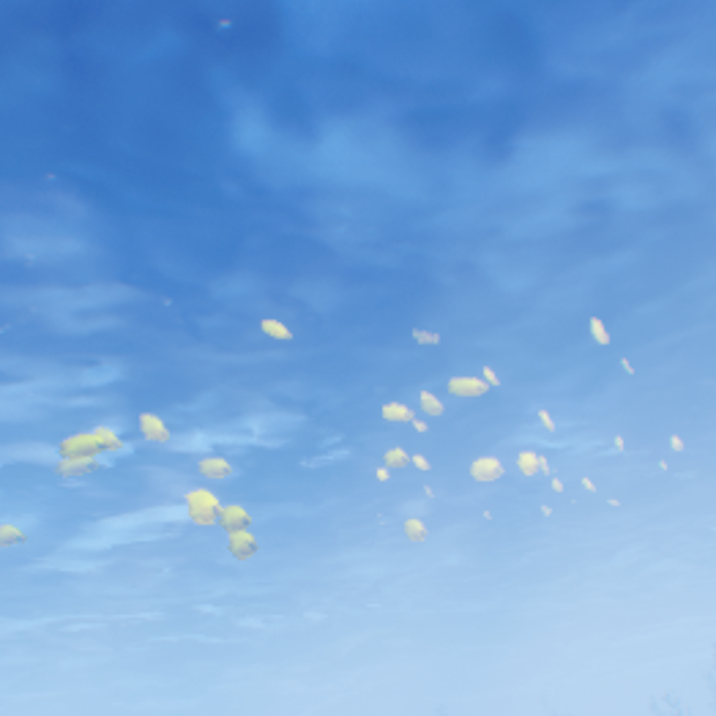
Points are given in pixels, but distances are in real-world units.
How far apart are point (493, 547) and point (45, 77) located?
83.7ft

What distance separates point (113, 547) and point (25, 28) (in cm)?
1938

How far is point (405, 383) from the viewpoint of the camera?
19222 millimetres

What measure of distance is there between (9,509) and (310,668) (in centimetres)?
3551

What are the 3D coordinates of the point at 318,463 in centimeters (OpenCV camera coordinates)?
(-106, 289, 2261)

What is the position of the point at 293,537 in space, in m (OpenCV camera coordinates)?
(-2.13, 6.03, 28.04)

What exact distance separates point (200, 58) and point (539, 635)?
48651mm

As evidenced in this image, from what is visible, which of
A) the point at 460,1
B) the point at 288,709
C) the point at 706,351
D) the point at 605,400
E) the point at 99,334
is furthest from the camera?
the point at 288,709

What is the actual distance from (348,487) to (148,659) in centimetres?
2590

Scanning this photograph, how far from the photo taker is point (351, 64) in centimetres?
1142

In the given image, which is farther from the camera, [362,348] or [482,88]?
[362,348]

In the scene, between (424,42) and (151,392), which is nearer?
(424,42)

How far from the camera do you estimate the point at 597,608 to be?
153ft

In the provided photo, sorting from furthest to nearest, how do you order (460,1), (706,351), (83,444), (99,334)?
(706,351) → (99,334) → (83,444) → (460,1)

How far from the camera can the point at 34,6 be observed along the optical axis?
10.1 m

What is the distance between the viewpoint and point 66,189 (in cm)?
1255

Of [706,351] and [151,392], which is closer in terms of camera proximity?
[151,392]

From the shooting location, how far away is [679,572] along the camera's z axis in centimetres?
4076

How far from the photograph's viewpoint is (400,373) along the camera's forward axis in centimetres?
1874

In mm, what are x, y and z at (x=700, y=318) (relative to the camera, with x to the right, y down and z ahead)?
(6902, -600, 18405)

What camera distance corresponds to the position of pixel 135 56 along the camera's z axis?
10832 mm

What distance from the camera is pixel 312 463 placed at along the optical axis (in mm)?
22558

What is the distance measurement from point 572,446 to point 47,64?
1723cm
